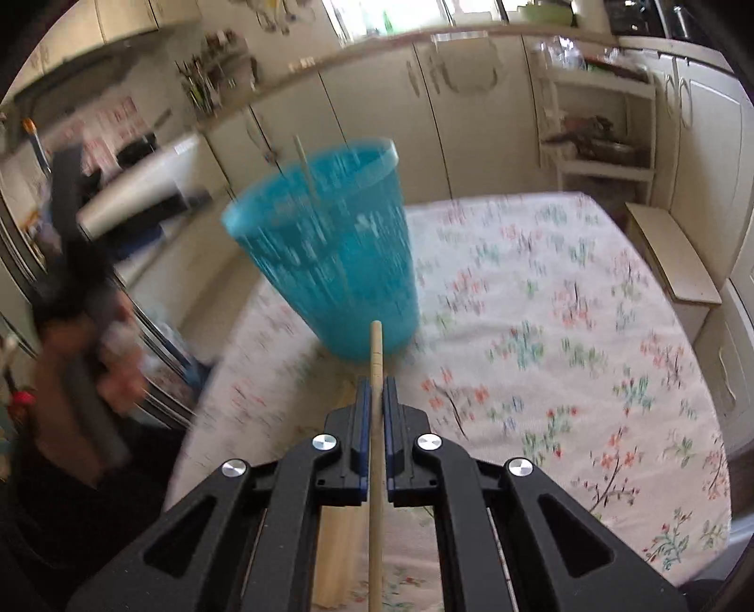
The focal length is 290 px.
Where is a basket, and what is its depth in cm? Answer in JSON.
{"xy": [325, 250], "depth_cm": 16.9}
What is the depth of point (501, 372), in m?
0.215
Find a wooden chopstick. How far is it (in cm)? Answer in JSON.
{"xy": [376, 349], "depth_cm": 14.5}
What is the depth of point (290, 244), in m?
0.163
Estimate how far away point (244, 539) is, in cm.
5.0
